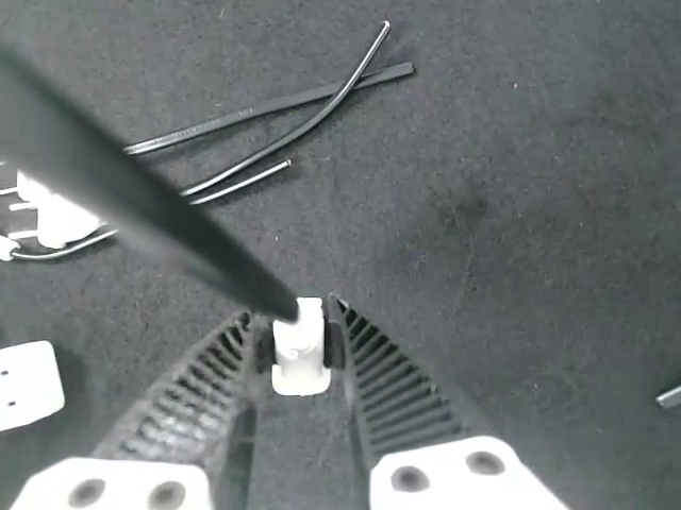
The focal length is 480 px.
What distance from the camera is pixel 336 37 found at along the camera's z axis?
19.9 centimetres

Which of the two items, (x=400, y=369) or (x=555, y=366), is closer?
(x=400, y=369)

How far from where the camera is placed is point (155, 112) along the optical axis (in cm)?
21.0

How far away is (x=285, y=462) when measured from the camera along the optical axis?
0.18 metres

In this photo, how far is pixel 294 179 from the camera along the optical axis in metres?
0.19

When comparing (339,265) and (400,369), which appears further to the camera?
(339,265)

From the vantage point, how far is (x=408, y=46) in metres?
0.19

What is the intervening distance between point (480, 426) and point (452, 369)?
8.9cm

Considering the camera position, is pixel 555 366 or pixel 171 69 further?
pixel 171 69

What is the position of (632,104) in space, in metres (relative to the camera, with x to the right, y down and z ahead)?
(0.107, -0.051, 0.174)

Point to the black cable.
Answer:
(128, 192)

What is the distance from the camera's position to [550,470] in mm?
162

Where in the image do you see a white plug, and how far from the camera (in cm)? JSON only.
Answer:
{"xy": [298, 356], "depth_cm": 11.8}

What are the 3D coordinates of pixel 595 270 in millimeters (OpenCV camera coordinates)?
(91, 8, 168)

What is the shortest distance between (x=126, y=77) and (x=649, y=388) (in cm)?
23.8

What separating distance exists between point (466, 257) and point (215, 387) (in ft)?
0.37

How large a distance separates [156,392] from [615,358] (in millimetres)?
147

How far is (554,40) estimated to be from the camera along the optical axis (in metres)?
0.18

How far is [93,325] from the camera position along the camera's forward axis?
7.95 inches
